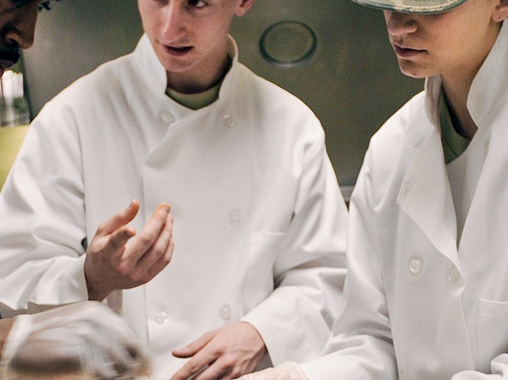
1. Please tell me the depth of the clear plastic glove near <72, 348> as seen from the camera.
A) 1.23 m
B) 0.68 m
A
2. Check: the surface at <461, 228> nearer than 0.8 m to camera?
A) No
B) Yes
A
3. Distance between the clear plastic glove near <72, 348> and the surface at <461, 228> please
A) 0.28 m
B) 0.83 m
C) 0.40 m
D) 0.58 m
D
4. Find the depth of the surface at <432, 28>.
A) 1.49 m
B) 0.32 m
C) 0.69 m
A
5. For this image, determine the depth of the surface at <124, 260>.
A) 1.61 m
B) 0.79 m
A
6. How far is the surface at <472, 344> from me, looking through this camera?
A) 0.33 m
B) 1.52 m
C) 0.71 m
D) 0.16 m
B
